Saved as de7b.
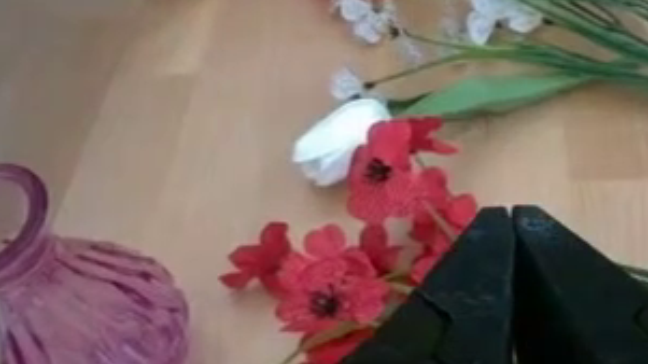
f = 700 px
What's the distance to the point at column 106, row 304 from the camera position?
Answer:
Looks like 237 millimeters.
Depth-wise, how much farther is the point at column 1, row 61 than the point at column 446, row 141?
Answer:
Around 93 millimeters, I think.
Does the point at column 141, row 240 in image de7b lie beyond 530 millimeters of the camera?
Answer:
No.
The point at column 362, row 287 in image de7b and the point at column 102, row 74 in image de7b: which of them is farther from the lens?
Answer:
the point at column 102, row 74 in image de7b
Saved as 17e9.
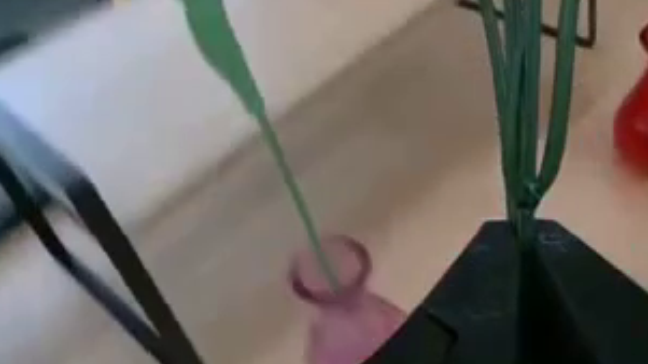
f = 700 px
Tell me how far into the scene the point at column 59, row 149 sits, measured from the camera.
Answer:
Roughly 379 millimeters.
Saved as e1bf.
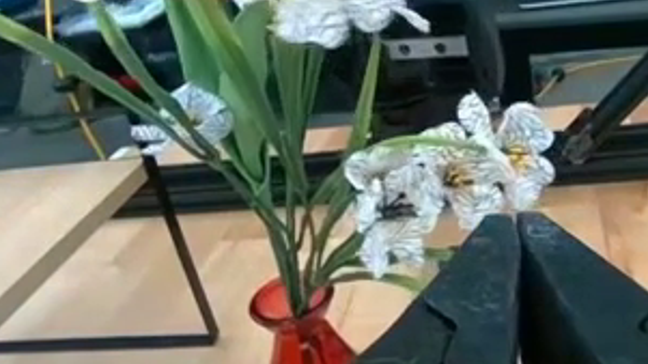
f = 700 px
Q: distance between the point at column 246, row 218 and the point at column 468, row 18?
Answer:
381 millimeters
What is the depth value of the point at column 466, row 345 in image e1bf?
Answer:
It's 65 millimeters away.
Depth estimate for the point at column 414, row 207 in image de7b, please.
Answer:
Depth: 270 millimeters.
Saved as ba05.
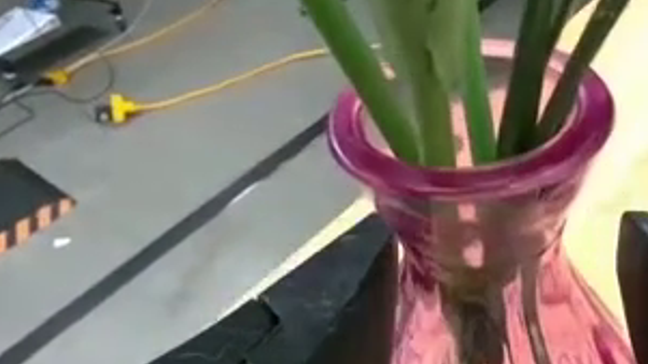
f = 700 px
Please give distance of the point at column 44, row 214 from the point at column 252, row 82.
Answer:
The distance is about 829 millimeters.
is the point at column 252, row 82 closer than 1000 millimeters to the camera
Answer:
No.
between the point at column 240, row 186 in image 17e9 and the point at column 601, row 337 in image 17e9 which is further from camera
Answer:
The point at column 240, row 186 in image 17e9, it's more distant.
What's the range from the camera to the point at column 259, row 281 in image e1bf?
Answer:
Roughly 575 millimeters.
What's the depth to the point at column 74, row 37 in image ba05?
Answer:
Estimated at 3199 millimeters.
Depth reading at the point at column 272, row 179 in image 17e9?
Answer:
Its depth is about 547 millimeters.
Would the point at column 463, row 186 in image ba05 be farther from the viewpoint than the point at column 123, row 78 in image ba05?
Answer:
No.
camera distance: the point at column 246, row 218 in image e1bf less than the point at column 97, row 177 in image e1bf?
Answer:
No.
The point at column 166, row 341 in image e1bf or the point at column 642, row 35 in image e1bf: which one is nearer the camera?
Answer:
The point at column 166, row 341 in image e1bf, I think.
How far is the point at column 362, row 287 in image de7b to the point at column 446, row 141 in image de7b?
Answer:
106 millimeters or so.
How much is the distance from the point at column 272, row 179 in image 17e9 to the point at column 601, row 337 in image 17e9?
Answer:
Approximately 487 millimeters.
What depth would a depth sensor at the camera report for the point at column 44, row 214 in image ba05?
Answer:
Estimated at 2269 millimeters.
